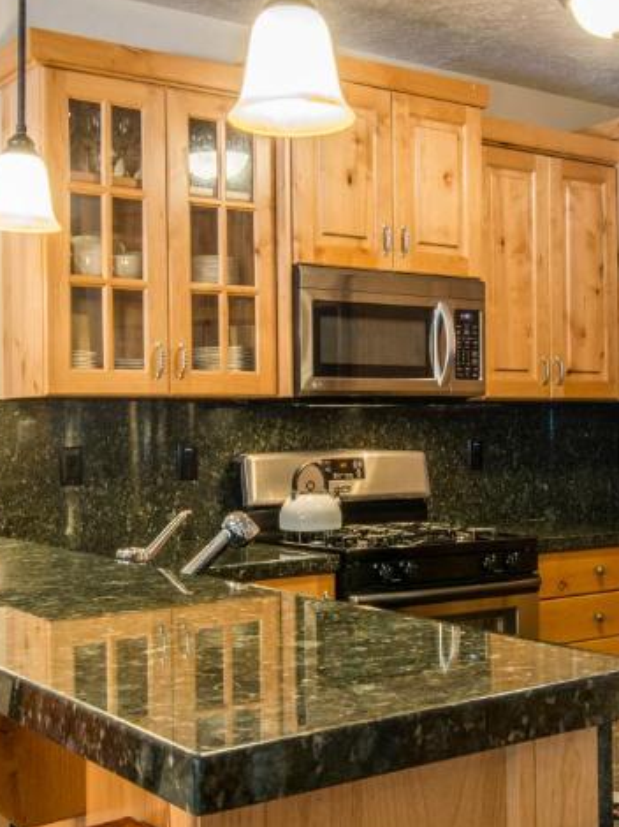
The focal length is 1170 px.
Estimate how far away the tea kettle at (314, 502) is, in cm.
347.0
